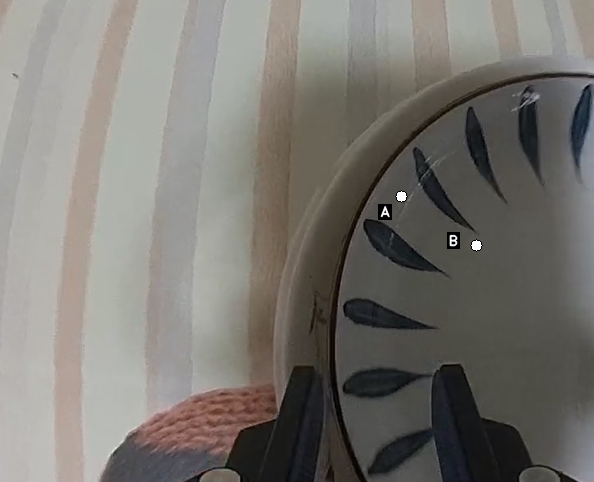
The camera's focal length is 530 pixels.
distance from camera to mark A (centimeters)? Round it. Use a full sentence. The camera depth at mark A is 14cm.
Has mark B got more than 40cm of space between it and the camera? No
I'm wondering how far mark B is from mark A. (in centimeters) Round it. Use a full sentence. In the real scene, mark A and mark B are separated by 3cm, point to point.
